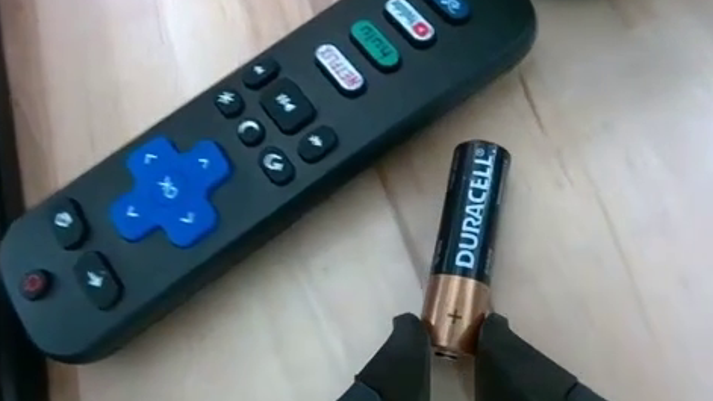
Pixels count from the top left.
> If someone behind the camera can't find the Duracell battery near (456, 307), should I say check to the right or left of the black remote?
right
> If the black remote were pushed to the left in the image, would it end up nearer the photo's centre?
no
